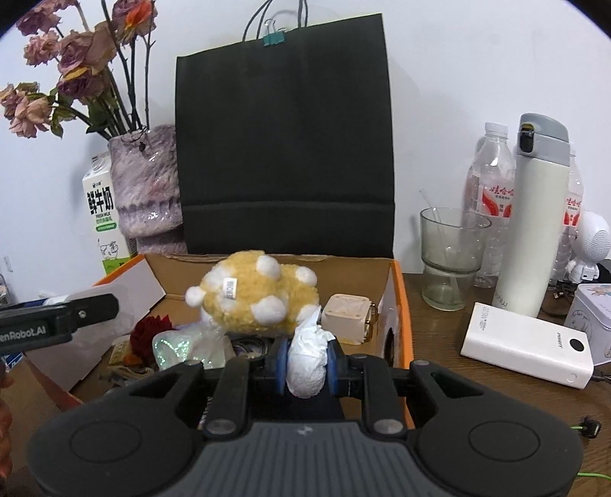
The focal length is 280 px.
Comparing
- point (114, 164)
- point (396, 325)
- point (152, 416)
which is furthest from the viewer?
point (114, 164)

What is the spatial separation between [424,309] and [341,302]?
0.114m

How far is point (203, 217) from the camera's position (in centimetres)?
32.7

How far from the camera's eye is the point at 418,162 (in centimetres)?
34.7

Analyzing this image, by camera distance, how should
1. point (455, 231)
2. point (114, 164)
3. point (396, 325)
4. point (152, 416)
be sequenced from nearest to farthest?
point (152, 416), point (396, 325), point (455, 231), point (114, 164)

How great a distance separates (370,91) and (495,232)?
230 mm

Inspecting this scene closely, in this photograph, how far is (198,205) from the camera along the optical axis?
1.059ft

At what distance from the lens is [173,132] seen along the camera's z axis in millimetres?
315

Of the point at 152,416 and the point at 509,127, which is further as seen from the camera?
the point at 509,127

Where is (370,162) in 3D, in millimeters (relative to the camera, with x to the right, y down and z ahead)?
(61, -108, 252)

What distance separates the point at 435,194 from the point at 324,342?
0.329m

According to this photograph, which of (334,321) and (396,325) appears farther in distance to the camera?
(334,321)

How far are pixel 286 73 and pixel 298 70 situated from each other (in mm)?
13

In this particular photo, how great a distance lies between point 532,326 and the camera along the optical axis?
0.715ft

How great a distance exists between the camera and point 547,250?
0.212m

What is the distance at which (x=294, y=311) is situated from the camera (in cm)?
20.6

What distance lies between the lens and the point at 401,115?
1.057ft

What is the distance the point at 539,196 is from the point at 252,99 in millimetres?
310

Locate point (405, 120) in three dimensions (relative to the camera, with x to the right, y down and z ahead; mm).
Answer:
(133, -209, 324)

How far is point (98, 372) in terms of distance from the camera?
24.0 cm

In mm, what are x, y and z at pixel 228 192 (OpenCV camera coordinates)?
(-90, -96, 310)

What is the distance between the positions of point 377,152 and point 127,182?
31.3cm

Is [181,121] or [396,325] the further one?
[181,121]
